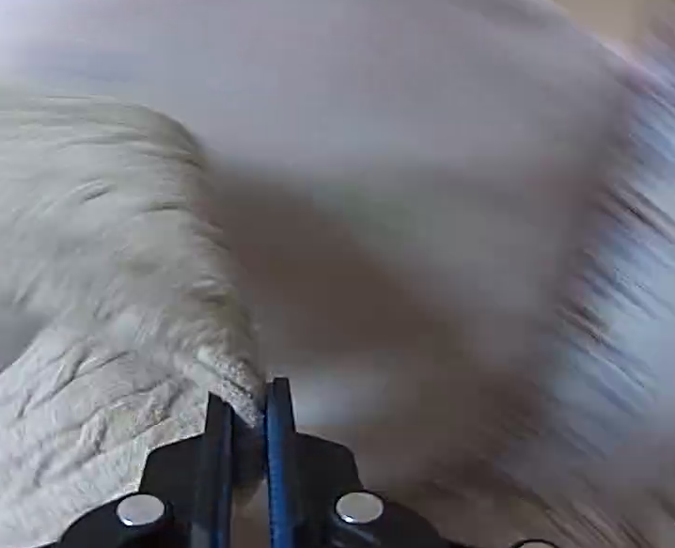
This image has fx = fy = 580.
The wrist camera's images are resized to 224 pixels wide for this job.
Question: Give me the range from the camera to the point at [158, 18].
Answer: roughly 20.9 cm

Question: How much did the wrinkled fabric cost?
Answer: The photo can't tell us how much the fabric cost.

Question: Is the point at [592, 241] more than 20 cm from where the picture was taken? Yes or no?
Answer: yes

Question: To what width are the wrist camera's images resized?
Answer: They are resized to 224 pixels wide.

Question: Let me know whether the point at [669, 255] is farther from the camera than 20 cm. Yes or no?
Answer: yes

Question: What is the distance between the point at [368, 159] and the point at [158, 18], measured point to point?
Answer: roughly 11.3 cm

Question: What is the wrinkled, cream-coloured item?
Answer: A piece of cloth

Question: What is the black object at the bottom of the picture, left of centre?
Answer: A robot gripper

